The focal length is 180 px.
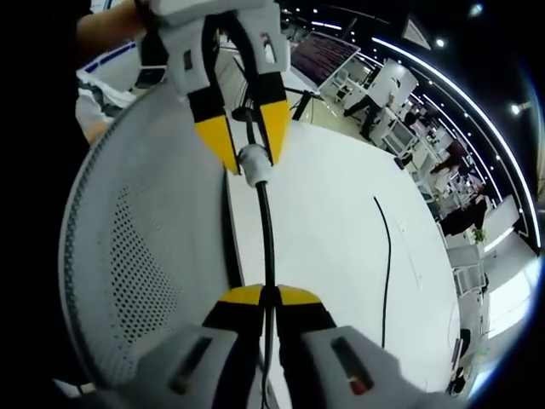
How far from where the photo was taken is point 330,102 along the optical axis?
3878 millimetres

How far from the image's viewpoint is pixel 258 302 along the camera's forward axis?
3.21 inches

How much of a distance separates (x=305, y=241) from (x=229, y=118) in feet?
1.373

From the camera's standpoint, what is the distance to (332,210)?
442mm

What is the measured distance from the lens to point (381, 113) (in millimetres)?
3004

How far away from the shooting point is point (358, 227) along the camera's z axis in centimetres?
44.3

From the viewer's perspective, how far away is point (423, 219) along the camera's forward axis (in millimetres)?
696

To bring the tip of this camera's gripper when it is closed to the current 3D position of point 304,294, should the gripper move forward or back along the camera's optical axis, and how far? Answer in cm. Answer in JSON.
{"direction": "back", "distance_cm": 3.2}

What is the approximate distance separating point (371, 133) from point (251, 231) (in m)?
4.023

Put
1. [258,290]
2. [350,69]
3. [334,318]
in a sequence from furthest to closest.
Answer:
[350,69] > [334,318] > [258,290]

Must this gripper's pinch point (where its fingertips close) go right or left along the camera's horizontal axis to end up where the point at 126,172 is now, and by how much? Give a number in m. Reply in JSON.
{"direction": "left", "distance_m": 0.115}

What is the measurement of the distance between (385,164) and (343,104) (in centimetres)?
425.2

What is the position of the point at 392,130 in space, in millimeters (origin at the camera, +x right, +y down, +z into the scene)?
(2060, -1283, 2336)

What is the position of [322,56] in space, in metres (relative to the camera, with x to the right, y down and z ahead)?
(0.195, -0.576, 0.490)

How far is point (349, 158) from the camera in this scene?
64.8 cm

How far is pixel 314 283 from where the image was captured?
12.37 inches

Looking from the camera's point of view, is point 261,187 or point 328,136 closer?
point 261,187

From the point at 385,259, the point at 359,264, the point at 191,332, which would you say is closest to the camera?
the point at 191,332

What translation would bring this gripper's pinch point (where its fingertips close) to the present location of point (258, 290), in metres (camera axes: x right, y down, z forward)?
(-0.012, -0.011, -0.026)

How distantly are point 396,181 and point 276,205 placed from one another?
29.21 inches

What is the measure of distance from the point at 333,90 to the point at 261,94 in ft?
17.273

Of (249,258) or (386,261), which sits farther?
(386,261)

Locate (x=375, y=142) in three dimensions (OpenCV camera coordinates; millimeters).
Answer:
(2143, -1308, 3071)

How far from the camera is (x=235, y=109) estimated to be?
51.2cm

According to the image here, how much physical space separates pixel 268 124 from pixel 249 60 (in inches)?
1.92

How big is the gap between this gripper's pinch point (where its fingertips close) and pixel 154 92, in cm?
22.5

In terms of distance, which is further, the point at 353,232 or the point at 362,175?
the point at 362,175
